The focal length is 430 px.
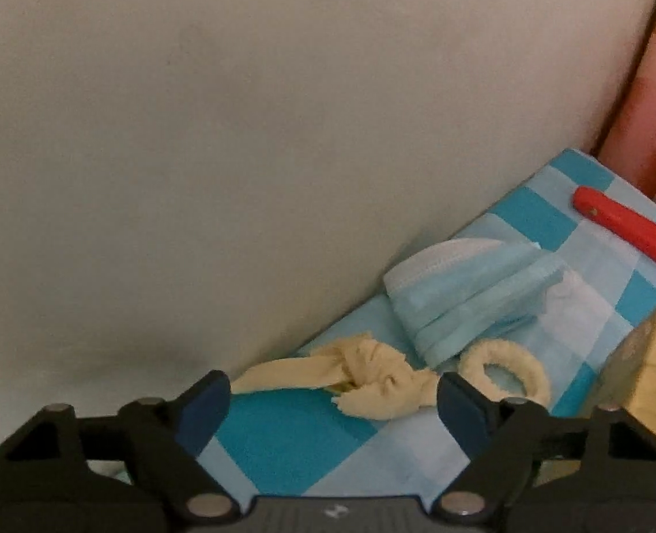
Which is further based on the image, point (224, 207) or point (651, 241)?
point (651, 241)

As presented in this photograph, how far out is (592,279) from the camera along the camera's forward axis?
0.830 feet

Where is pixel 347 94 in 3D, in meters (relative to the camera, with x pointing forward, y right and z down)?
(0.118, 0.005, -0.050)

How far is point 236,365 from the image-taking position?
0.580 ft

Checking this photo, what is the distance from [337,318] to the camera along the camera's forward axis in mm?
219

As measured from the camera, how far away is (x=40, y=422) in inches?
3.03

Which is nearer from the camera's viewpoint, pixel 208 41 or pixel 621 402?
pixel 208 41

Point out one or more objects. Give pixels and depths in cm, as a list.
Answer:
- yellow knotted cloth [370,380]: 17.1 cm

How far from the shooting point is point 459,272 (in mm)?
206

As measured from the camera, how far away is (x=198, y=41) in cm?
7.6

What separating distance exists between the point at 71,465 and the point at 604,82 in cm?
48.2

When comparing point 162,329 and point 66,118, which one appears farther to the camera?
point 162,329

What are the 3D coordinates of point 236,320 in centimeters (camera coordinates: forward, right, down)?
(15.5, -3.4, 2.0)

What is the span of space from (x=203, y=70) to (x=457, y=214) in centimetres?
20.0

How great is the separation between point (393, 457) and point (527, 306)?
0.101 metres

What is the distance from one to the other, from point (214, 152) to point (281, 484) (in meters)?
0.132

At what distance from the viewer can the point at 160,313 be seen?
0.122 metres

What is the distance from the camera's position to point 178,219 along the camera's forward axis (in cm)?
10.5
